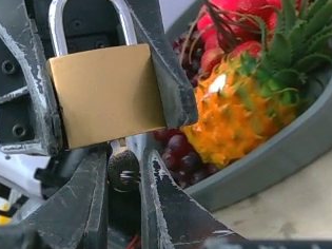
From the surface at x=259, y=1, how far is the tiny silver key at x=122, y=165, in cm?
Roughly 35.7cm
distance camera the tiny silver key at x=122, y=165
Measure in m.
Roughly 0.138m
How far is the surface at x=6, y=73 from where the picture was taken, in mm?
Roughly 184mm
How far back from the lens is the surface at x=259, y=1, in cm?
Roughly 44.4cm
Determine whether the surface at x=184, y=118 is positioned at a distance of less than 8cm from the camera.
No
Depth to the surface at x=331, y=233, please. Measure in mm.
Roughly 334mm
